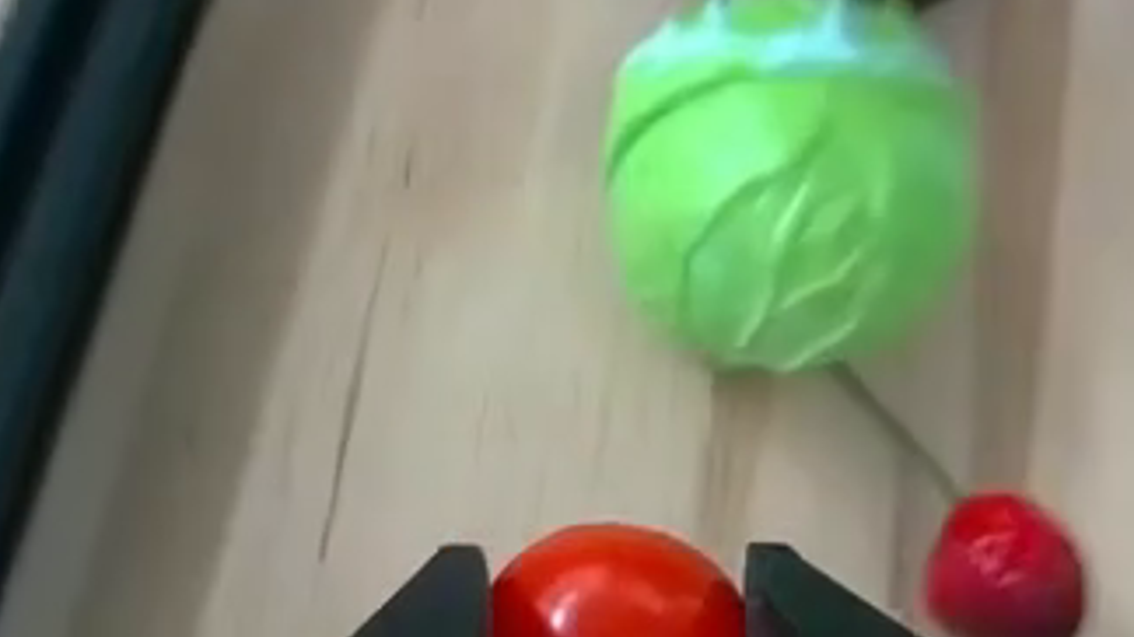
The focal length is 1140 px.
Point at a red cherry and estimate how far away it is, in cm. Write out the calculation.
Pixel: (1006, 589)
Opposite edges: (939, 542), (1083, 614)
Span in pixels = sqrt((1083 - 939)^2 + (614 - 542)^2) = 161 px
Real span: about 2.1 cm
Distance from the camera = focal length * real span / span in pixels = 1140 * 2.1 / 161 = 14.9 cm
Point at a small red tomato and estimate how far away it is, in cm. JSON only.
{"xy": [617, 614], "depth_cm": 9.7}
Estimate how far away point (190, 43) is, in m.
0.16
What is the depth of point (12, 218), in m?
0.14
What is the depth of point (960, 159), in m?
0.14
